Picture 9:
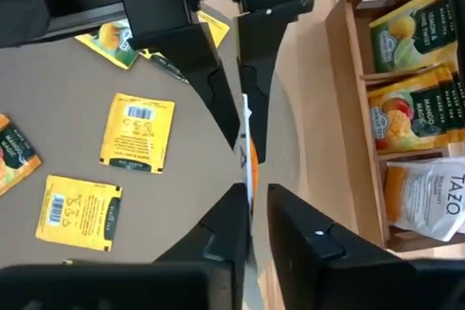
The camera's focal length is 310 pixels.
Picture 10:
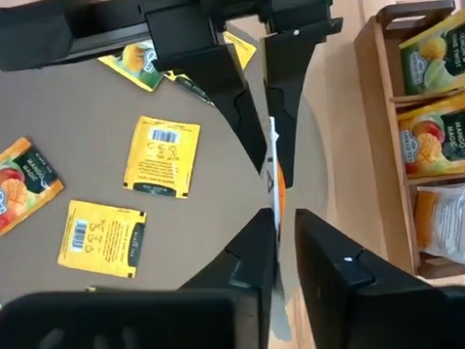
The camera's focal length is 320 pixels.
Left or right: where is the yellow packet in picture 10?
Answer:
left
